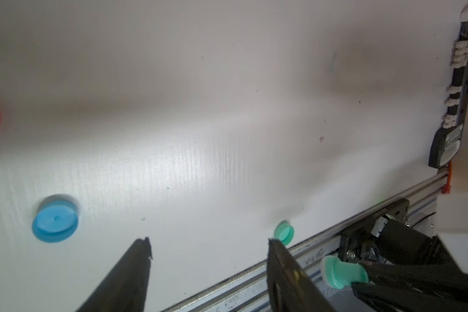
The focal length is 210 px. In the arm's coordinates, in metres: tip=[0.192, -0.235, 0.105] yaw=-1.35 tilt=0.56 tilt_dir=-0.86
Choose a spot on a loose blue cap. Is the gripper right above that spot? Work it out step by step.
Loose blue cap: pixel (55, 217)
Where the gripper would land: (153, 174)
Gap right in the image ≈ -0.068 m
Gap up in the image ≈ -0.016 m
Image right, in the arm's axes = (cos(yaw), sin(yaw)) = (cos(-1.35), sin(-1.35)) = (0.219, -0.976)
Image up, in the arm's axes = (-sin(yaw), cos(yaw)) = (0.976, 0.219)
Move = gap right × image right + gap up × image up = -0.068 × (0.219, -0.976) + (-0.016) × (0.976, 0.219) = (-0.031, 0.063) m
New position = tip + move = (0.192, -0.235) + (-0.031, 0.063) = (0.161, -0.172) m
Distance to move = √((-0.031)² + 0.063²) = 0.070 m
Lined up (within 0.02 m)? 0.070 ≥ 0.02, so no
